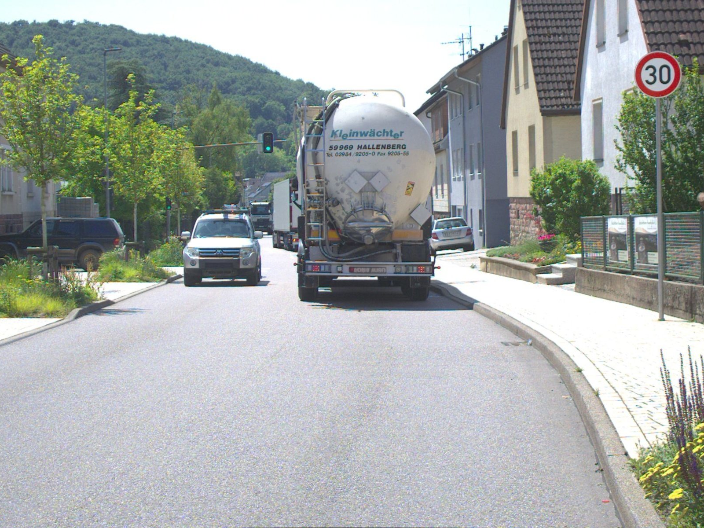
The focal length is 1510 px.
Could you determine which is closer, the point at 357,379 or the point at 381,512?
the point at 381,512

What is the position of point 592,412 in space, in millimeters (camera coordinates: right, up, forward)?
(1911, -1168, 11970)

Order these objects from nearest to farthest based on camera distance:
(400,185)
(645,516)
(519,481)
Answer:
(645,516) < (519,481) < (400,185)

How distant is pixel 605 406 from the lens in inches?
454

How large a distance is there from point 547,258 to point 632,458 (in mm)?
25429

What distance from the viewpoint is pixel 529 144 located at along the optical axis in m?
51.5

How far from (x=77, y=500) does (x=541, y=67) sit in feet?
136

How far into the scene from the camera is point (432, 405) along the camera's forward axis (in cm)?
1255

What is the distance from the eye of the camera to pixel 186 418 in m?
11.5

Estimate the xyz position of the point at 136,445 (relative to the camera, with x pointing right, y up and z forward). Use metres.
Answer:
(-1.45, -1.21, 10.12)

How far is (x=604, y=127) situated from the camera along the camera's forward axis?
3787cm

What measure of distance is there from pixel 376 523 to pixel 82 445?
3303mm

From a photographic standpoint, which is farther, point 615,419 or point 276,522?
point 615,419

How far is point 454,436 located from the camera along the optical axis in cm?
1070

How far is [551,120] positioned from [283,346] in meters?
29.3

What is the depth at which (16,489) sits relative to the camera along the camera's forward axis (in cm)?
849

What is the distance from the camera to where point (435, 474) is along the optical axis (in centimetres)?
912

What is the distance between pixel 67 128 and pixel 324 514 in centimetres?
1974

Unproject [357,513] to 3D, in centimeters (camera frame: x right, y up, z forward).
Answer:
(3, -131, 796)

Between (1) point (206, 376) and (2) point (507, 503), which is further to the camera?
(1) point (206, 376)

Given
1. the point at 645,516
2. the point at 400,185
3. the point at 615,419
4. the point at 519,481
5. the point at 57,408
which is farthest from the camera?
the point at 400,185

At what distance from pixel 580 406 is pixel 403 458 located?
3.11 meters

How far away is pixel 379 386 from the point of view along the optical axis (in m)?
13.9
